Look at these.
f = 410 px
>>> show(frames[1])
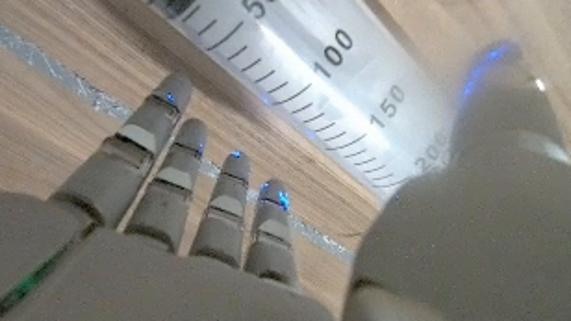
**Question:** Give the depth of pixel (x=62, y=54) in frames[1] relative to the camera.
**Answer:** 8.6 inches.

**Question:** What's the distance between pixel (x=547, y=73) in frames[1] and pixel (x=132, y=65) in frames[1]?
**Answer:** 7.6 inches.

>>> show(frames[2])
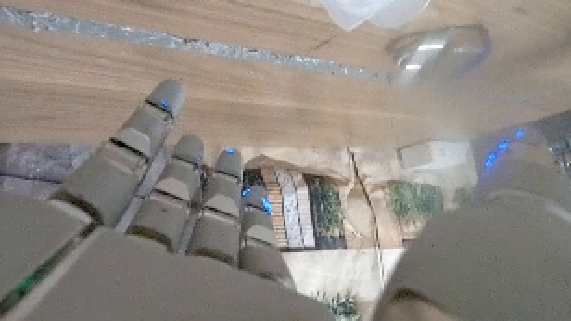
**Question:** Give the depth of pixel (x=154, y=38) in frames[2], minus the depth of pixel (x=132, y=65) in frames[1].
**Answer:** 2.7 inches.

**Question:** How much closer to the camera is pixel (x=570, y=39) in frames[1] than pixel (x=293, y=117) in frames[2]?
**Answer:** 15.0 inches.

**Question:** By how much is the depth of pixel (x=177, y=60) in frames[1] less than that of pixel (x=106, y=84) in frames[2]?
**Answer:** 5.1 inches.

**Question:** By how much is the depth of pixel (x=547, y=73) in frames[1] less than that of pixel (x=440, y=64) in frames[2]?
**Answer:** 7.9 inches.

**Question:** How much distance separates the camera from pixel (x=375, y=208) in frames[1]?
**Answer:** 11.6 inches.

